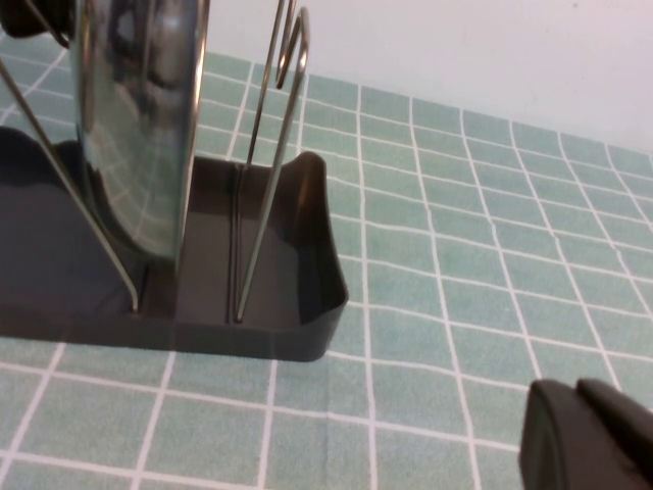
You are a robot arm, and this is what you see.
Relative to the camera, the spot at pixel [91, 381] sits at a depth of 37 centimeters.
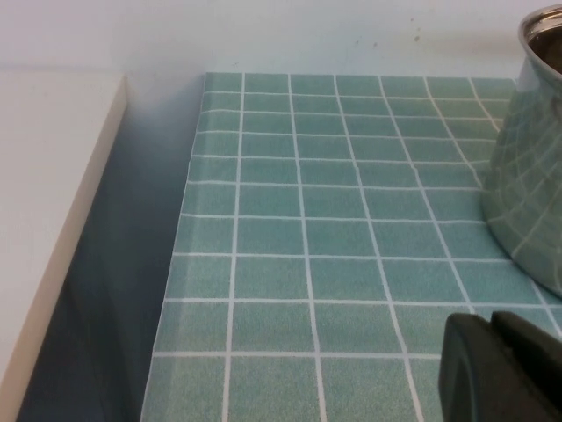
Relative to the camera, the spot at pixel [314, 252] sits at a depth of 35 centimeters.
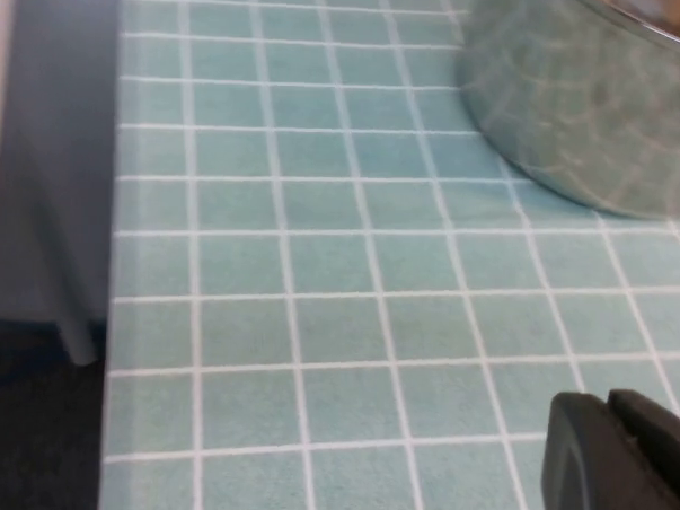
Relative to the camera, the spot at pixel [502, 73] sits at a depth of 40 centimeters.
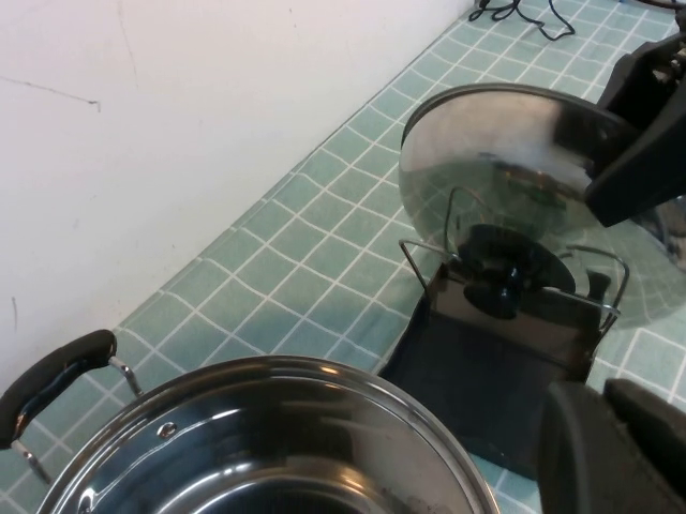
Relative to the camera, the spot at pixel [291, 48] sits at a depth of 57 centimeters.
